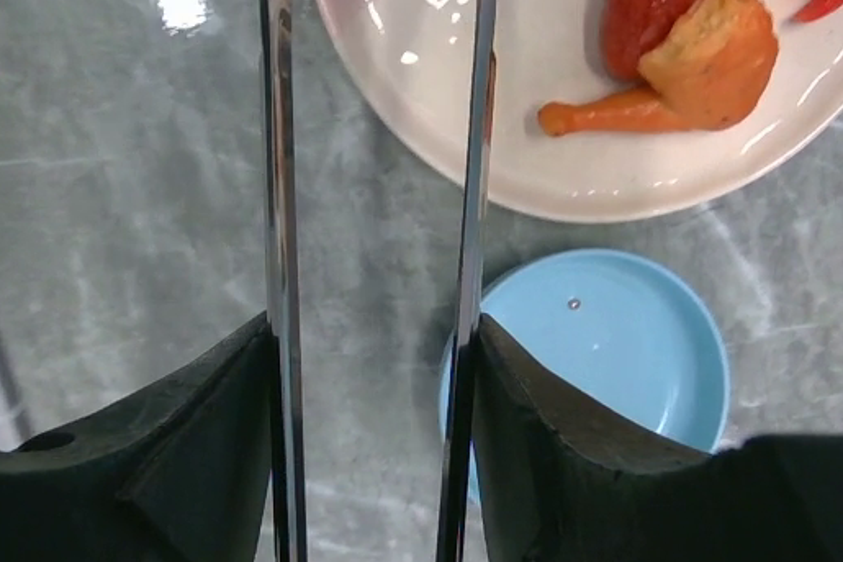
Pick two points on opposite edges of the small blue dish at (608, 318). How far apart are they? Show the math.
Real size ≈ 9.4 cm
Opposite edges: (524, 266), (729, 395)
Size in pixels = √((729 − 524)² + (395 − 266)²) = 242 px
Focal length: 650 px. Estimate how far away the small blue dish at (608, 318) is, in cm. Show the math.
Depth = focal length × real size / size in pixels = 650 × 9.4 / 242 = 25.2 cm
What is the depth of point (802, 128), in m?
0.23
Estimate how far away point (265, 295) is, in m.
0.25
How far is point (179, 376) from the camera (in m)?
0.10
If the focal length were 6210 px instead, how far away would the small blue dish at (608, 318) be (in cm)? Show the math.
Depth = focal length × real size / size in pixels = 6210 × 9.4 / 242 = 241.2 cm
